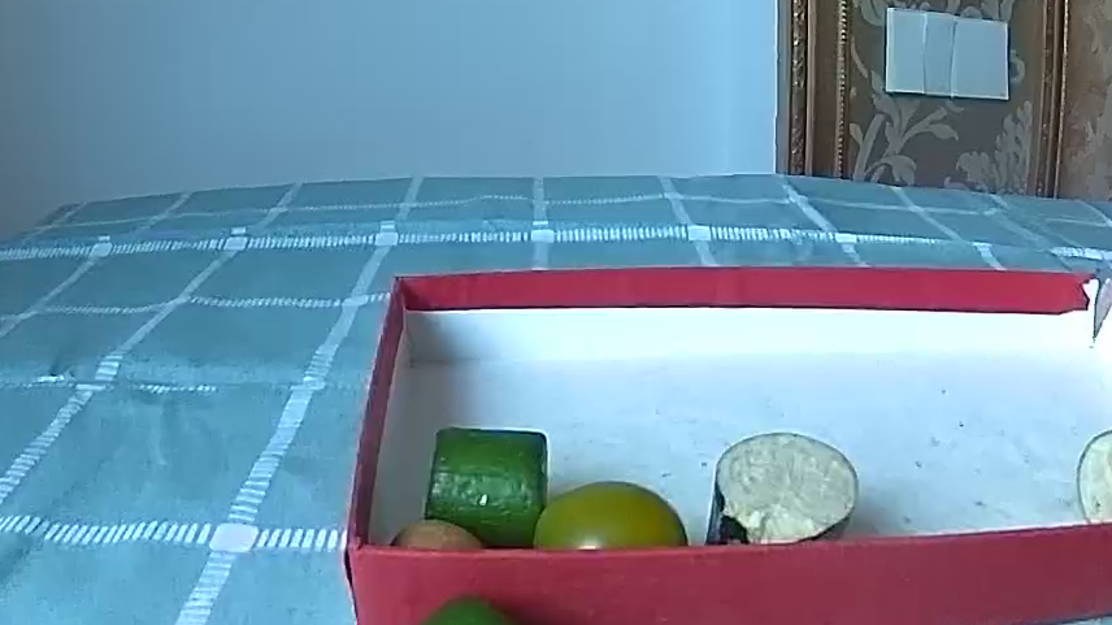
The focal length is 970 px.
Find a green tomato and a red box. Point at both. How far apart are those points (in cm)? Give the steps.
Green tomato: at (609, 516), depth ≈ 21.3 cm
Red box: at (763, 611), depth ≈ 20.3 cm
Gap across the image ≈ 3.9 cm
Depth gap = 21.3 - 20.3 = 1.0 cm
Straight-line distance = √(gap across the image² + depth gap²) = √(3.9² + 1.0²) = 4.0 cm
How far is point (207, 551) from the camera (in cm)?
26.6
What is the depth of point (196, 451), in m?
0.320
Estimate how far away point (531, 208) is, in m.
0.615
